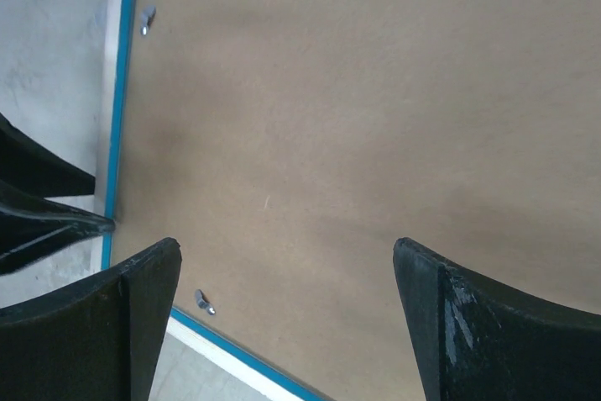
Q: how far do I still have to push forward to be even with the brown backing board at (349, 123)
A: roughly 8.1 centimeters
Q: By how much, and which way, is the brown backing board off to the side of the gripper?
A: right: 3.4 centimeters
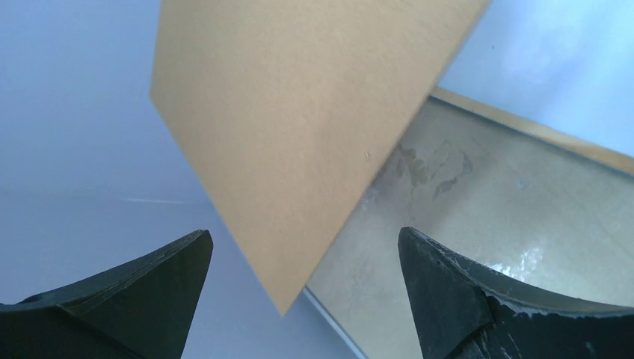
Q: how far do I still have to push forward to be even with the brown backing board at (294, 80)
A: roughly 15.6 centimeters
Q: By how much, and which way, is the brown backing board at (294, 80) off to the side of the gripper?
A: left: 1.5 centimeters
